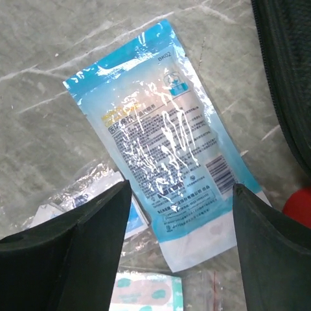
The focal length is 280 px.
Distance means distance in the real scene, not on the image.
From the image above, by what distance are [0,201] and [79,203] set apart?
0.250 ft

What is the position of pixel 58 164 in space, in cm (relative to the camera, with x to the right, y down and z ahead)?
(-8.0, 0.7, 24.6)

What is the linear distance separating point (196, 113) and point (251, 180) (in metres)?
0.068

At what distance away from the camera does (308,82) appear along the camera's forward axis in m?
0.138

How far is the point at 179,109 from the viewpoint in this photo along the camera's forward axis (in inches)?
8.31

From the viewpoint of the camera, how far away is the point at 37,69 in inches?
9.50

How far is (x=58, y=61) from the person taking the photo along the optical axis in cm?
23.7

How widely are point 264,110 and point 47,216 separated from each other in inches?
7.65

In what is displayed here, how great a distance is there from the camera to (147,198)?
221 millimetres

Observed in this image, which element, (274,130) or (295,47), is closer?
(295,47)

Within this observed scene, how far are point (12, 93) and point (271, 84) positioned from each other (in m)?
0.207

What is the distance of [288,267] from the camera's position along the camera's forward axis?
0.194 feet

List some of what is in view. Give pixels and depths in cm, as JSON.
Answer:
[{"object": "blue-and-white plastic sachet", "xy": [170, 149], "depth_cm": 21.2}]

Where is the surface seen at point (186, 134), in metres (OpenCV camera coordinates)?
(0.024, -0.016, 0.210)

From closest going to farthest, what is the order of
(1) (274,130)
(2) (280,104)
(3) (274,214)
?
(3) (274,214) → (2) (280,104) → (1) (274,130)

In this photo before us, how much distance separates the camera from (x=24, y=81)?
0.801ft

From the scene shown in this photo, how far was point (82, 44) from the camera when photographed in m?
0.232

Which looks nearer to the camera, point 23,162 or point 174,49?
point 174,49
